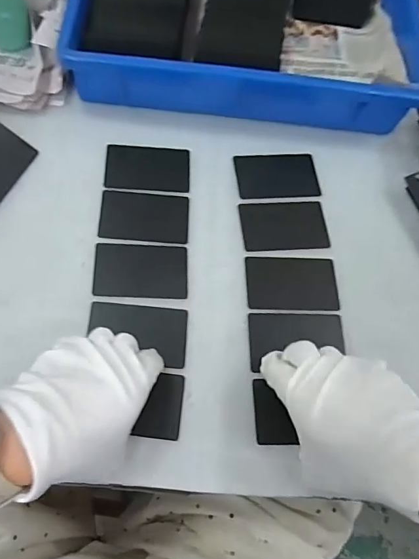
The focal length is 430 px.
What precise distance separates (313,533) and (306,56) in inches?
20.44

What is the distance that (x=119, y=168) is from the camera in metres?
0.436

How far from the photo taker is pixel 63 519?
433 mm

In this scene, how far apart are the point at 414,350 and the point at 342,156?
21.3cm

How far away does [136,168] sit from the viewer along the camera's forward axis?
440 millimetres

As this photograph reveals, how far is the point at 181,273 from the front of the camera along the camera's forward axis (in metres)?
0.400

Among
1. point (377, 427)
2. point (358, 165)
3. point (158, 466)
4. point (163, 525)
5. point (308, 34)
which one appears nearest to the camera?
point (377, 427)

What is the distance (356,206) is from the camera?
45.5 cm

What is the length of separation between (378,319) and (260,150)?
0.684 ft

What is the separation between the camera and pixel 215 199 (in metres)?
0.439

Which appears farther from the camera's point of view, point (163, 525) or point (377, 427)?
point (163, 525)

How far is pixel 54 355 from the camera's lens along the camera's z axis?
11.36 inches

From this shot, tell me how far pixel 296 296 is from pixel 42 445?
0.859 feet

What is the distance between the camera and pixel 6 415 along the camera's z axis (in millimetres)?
232

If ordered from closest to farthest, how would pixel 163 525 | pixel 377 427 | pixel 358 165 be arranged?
pixel 377 427, pixel 163 525, pixel 358 165

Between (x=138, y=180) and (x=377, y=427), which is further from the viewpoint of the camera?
(x=138, y=180)

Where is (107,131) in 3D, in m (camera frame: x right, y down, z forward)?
(-0.107, -0.150, 0.451)

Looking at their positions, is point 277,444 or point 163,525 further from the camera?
point 163,525

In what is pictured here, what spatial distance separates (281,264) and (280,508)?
235 millimetres

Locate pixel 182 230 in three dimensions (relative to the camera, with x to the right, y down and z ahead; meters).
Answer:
(-0.027, -0.045, 0.419)

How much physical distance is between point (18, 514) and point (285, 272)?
1.128 ft

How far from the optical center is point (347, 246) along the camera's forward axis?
0.434 m

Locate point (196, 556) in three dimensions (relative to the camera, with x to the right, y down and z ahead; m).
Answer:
(-0.013, 0.258, 0.384)
